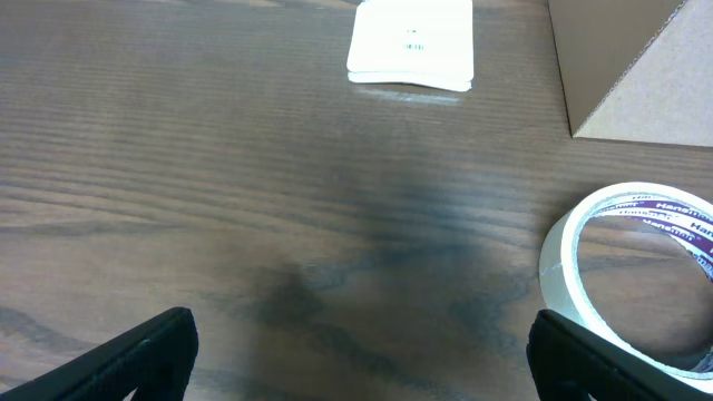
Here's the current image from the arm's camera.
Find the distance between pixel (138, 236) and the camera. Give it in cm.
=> 19.4 cm
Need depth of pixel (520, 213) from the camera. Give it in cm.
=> 19.4 cm
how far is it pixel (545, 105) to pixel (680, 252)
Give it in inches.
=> 4.2 in
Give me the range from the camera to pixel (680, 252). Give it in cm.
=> 18.2 cm
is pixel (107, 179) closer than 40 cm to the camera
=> yes
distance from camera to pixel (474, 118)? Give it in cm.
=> 22.2 cm
